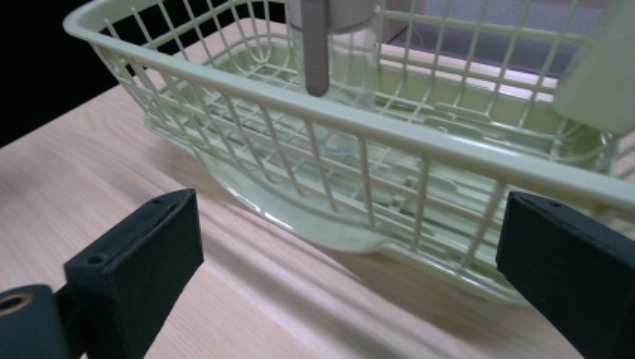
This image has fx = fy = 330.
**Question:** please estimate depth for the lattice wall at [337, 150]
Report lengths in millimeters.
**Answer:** approx. 277 millimeters

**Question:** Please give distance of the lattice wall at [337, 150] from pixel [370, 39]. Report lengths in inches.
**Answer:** approx. 3.6 inches

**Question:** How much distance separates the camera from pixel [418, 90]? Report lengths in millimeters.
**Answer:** approx. 336 millimeters

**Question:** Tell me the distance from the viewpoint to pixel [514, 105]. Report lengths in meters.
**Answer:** approx. 0.293 meters

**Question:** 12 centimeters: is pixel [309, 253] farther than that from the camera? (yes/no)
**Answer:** yes

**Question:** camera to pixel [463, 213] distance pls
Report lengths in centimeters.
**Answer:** approx. 15.0 centimeters

